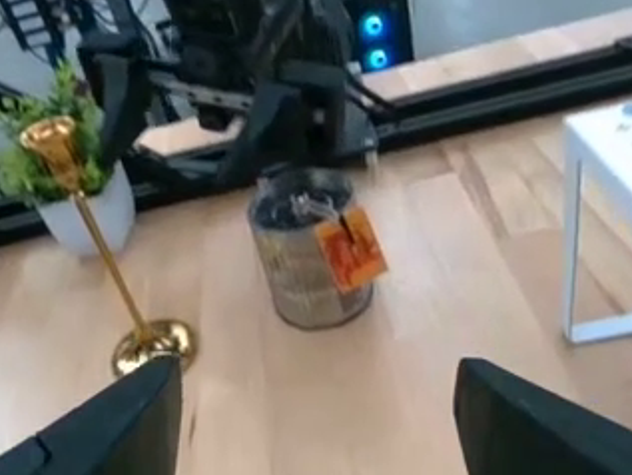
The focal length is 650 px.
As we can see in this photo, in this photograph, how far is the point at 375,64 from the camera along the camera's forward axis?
2.301m

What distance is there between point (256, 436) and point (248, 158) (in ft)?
0.567

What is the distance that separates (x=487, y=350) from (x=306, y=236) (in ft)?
0.452

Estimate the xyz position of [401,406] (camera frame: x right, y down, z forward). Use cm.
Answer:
(5.2, 10.4, 39.9)

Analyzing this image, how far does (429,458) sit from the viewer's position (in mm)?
366

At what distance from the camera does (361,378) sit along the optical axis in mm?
422

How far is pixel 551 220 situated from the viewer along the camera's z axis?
0.511 m

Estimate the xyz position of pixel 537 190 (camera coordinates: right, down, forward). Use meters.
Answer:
(0.178, -0.037, 0.545)

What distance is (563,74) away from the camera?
0.660 metres

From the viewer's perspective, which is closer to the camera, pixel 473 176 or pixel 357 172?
pixel 473 176

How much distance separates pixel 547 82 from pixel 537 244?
0.232m

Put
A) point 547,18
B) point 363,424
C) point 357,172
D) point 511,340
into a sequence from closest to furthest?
point 363,424 → point 511,340 → point 357,172 → point 547,18

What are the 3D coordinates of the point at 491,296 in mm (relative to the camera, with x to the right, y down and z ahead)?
(121, 42, 459)

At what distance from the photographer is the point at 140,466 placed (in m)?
0.079

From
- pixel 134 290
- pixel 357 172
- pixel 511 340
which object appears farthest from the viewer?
pixel 357 172

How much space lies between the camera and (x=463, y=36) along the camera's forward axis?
2856mm

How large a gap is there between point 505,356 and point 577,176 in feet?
0.424

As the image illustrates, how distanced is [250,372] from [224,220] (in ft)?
0.645

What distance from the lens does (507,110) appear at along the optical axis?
2.076 feet

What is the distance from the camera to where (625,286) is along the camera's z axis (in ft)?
1.457

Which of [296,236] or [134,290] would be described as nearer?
[296,236]

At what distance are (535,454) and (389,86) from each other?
696mm

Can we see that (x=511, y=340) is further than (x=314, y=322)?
No
